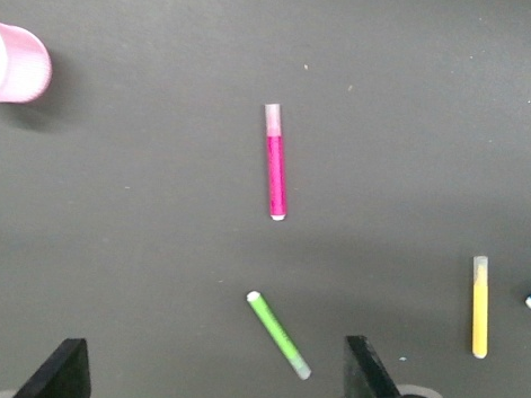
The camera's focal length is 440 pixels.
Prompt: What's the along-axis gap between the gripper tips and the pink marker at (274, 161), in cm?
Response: 34.0

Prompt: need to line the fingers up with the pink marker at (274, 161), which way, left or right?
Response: right

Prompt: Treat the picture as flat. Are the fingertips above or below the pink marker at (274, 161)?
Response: below

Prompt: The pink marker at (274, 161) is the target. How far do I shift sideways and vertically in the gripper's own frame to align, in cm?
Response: 4.2 to the right; 7.7 up

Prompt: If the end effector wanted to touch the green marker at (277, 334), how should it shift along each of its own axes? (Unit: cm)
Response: 4.9 to the right; 13.4 down; 36.4 forward

